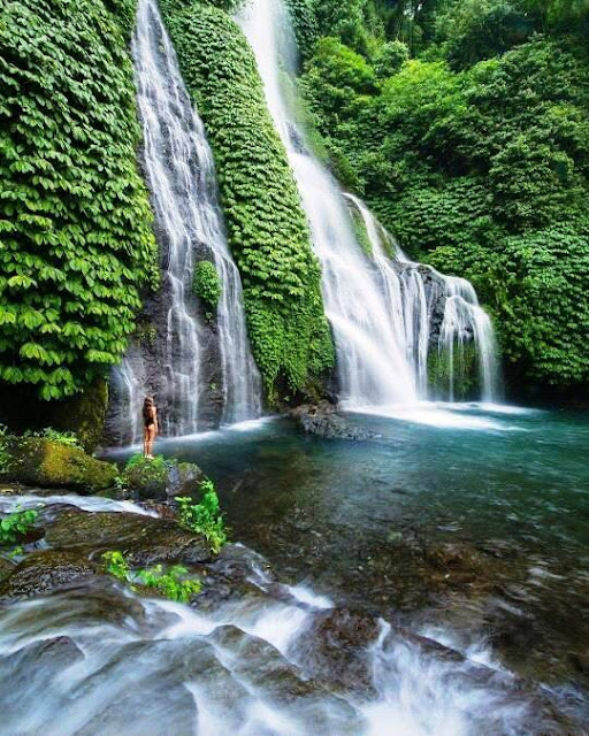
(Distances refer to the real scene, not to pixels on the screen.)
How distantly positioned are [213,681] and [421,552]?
7.86 ft

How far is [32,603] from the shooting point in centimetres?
260

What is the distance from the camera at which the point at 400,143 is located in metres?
17.7

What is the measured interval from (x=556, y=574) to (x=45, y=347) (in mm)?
5985

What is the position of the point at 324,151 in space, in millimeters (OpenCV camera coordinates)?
(1154, -8205, 17266)

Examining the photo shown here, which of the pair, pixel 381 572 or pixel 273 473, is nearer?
pixel 381 572

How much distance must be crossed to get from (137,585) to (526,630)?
8.32 feet

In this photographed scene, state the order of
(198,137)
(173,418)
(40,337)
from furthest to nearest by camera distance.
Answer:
(198,137) > (173,418) > (40,337)

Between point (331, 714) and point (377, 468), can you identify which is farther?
point (377, 468)

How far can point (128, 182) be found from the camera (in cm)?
696

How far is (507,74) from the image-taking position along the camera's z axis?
16125mm

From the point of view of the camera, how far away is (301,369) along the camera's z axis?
1031 centimetres

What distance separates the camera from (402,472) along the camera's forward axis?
6.46 metres

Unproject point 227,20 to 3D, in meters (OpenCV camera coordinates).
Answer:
(-2.04, -10.57, 13.86)

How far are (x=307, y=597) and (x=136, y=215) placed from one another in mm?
6046

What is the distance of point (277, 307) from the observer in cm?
1006

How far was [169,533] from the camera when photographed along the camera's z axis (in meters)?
3.72

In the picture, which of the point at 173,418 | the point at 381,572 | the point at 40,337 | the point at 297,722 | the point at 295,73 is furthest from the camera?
the point at 295,73

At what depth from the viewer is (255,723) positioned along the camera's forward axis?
1.97 metres

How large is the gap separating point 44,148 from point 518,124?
50.3 feet

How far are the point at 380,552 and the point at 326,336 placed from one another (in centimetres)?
733

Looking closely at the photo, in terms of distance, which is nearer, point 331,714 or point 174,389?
point 331,714

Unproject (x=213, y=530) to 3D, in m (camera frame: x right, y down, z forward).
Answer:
(-0.71, 1.42, 3.97)
